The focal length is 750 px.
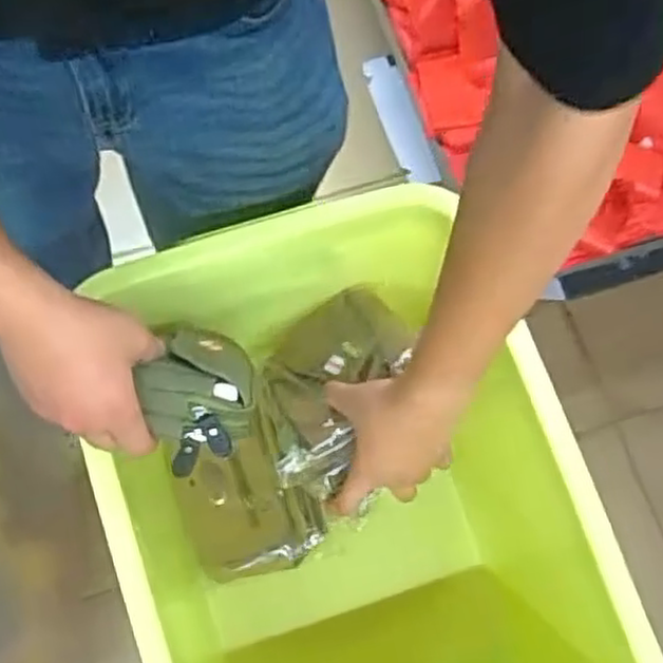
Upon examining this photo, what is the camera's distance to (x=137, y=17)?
0.562m

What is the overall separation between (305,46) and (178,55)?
11.8 centimetres

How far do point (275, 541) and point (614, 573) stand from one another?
0.366 m

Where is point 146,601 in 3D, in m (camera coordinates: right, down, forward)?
(-0.141, 0.206, 0.536)

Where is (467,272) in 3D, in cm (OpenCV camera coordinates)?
(8.4, -3.1, 47.8)

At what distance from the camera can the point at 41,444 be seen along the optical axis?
3.536 feet

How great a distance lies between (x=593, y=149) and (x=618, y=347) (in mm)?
1756

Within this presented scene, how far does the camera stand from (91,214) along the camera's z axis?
3.335 ft

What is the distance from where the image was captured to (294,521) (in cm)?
80.1

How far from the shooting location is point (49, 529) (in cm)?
102.6

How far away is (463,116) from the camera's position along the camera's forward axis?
132.7cm

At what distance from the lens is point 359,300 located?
71.5 cm

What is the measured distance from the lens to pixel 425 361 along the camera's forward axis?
0.527 metres

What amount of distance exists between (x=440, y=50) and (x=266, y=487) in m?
0.855

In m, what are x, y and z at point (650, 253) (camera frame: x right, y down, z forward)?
(0.643, -0.138, 1.572)

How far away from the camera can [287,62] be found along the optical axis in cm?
65.6

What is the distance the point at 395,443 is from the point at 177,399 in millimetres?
168
